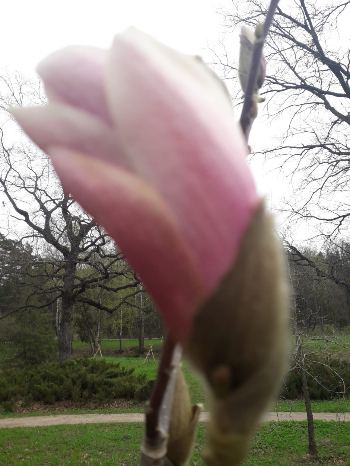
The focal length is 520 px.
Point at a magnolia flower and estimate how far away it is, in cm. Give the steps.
Pixel: (150, 161)
Endpoints: (90, 47), (216, 287)
Size in the image = sqrt((216 - 90)**2 + (287 - 47)**2) = 271 px
Real size ~ 7.0 cm
Depth = focal length * real size / size in the image = 520 * 7.0 / 271 = 13.4 cm
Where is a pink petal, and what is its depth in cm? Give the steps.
Pixel: (184, 145)
Endpoints: (131, 29), (232, 260)
Size in the image = sqrt((232 - 131)**2 + (260 - 29)**2) = 252 px
Real size ~ 6.5 cm
Depth = focal length * real size / size in the image = 520 * 6.5 / 252 = 13.4 cm
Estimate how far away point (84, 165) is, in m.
0.134
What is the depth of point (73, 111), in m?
0.135
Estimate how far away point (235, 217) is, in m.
0.133
